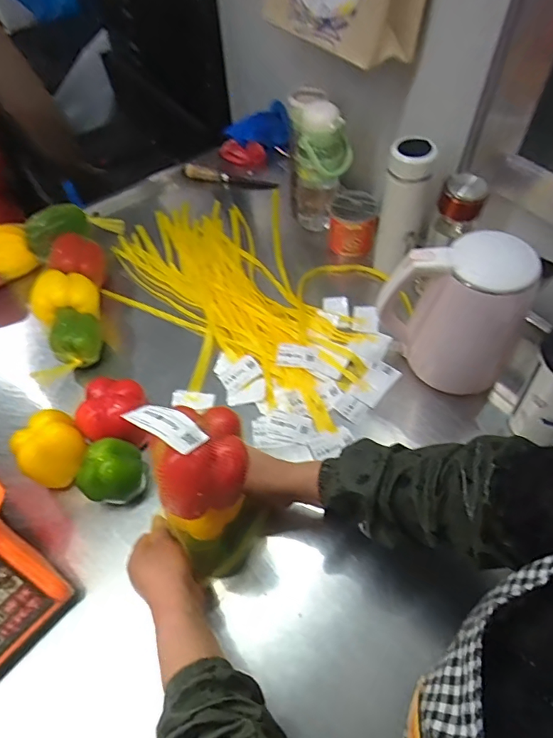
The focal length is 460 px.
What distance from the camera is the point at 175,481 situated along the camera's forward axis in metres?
0.395

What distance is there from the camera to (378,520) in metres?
0.467

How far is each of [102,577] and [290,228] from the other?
780mm

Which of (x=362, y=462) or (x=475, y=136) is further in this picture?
(x=475, y=136)

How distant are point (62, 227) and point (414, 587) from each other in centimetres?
82.5

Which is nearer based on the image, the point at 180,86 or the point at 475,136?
the point at 475,136

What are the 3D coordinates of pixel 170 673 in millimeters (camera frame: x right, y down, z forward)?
(-90, 259, 394)

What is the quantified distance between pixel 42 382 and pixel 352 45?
2.300 ft

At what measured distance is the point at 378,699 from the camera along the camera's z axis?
0.479 m

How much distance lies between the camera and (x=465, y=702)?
243 millimetres

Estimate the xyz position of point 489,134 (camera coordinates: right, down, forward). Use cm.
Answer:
(38.3, -42.3, 83.2)

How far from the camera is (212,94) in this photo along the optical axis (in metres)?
1.200

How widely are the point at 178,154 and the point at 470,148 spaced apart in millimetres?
894

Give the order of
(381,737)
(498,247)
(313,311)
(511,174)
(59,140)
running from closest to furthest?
(381,737)
(498,247)
(511,174)
(313,311)
(59,140)

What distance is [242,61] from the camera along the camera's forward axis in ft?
3.549

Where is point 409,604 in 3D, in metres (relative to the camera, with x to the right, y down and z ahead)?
(0.155, 0.275, 0.540)

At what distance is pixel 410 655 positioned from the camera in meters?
0.507

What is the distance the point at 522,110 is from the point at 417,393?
0.523m

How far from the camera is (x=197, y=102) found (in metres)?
1.217

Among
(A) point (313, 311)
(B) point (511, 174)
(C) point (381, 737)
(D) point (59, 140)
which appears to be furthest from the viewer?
(D) point (59, 140)

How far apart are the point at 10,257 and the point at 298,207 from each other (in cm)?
57.3

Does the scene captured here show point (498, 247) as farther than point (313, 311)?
No

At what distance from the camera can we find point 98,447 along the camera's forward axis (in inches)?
22.53
